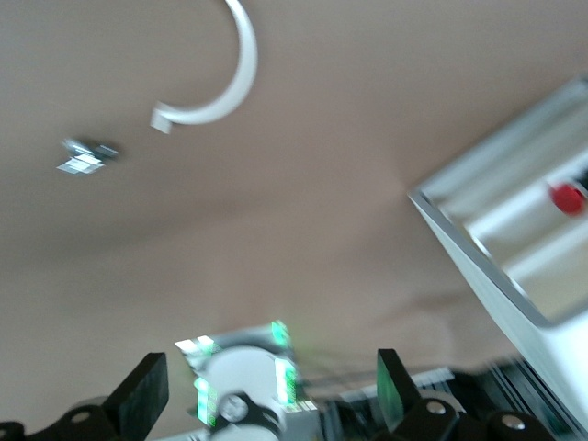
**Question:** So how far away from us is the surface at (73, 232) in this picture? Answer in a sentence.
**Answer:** The surface at (73, 232) sits about 50.1 cm away.

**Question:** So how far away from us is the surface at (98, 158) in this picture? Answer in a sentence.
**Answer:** The surface at (98, 158) sits about 44.0 cm away.

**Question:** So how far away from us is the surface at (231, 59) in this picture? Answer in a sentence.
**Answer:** The surface at (231, 59) sits about 41.2 cm away.

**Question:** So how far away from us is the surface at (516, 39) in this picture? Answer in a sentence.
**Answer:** The surface at (516, 39) sits about 44.3 cm away.

